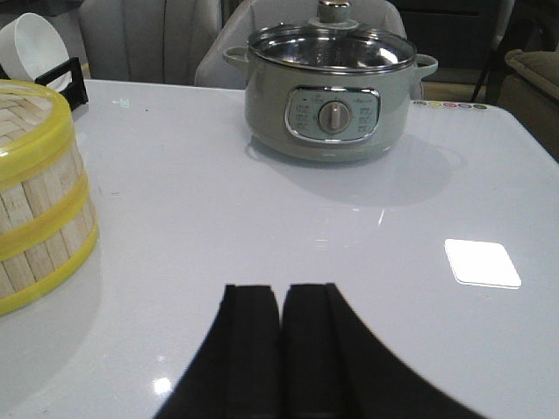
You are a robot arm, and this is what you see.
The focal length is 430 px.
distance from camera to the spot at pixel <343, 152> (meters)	0.58
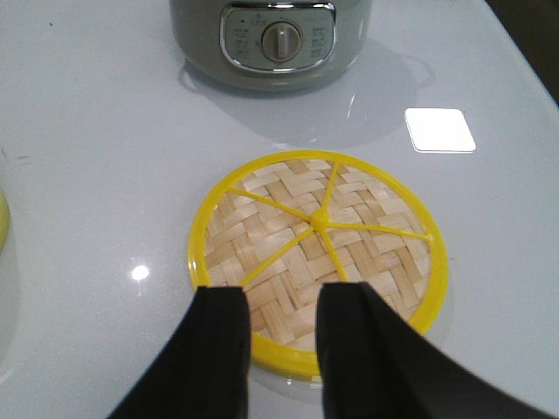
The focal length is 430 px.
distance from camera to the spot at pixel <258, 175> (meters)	0.41
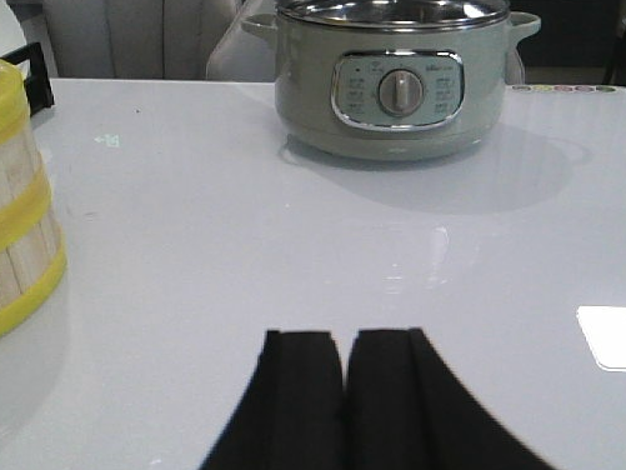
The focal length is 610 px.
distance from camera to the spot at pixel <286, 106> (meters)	0.62
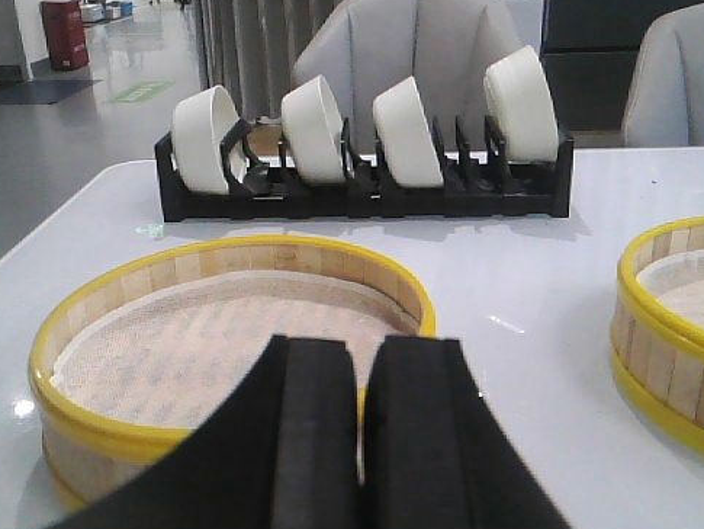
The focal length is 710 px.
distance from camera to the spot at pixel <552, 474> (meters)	0.38
